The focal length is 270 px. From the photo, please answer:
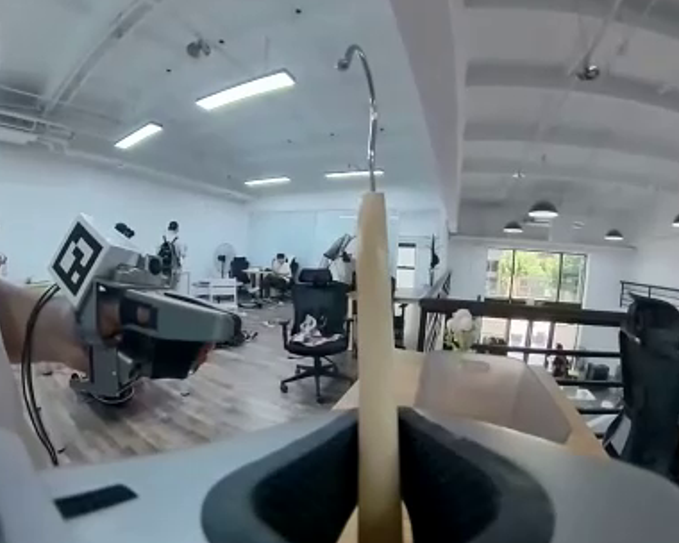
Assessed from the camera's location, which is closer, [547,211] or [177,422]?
[177,422]

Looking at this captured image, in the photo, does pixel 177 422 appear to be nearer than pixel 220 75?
Yes

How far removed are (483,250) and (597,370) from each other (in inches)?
184.43

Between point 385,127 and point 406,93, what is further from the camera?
point 385,127

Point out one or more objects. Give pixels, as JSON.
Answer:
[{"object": "hanger", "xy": [376, 418]}]

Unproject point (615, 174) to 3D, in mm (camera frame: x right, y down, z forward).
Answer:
(5669, -2153, 3716)

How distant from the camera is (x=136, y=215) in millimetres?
4663

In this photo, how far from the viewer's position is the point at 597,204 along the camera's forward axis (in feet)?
15.26

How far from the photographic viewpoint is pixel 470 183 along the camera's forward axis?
5597 mm

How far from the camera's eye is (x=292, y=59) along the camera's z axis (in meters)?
2.86

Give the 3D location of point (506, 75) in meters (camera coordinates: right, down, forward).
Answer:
(2.036, -2.565, 2.606)

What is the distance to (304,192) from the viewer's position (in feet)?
19.73

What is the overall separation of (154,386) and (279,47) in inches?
147.51

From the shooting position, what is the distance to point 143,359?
24.0cm

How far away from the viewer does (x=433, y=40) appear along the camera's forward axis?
87.2 centimetres

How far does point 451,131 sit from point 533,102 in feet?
8.91

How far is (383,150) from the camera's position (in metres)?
5.33

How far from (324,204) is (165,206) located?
3.33 m
